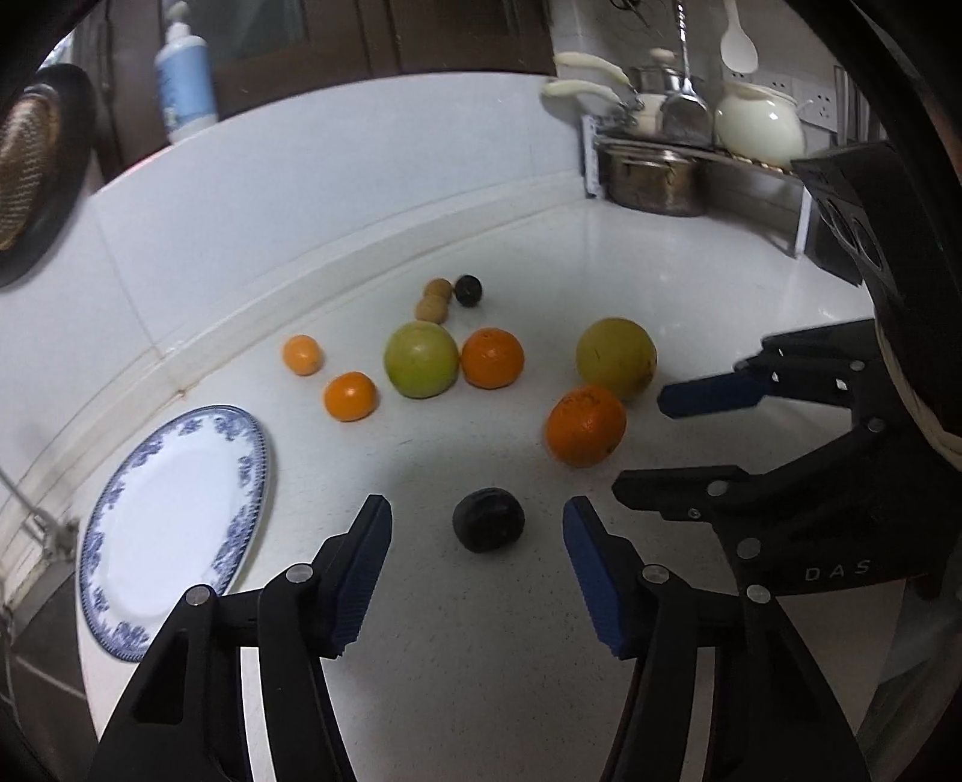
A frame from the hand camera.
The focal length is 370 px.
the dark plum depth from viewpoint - 14.6 cm
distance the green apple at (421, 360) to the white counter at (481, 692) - 17.8 cm
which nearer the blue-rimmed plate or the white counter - The white counter
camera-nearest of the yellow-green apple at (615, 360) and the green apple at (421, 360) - The yellow-green apple
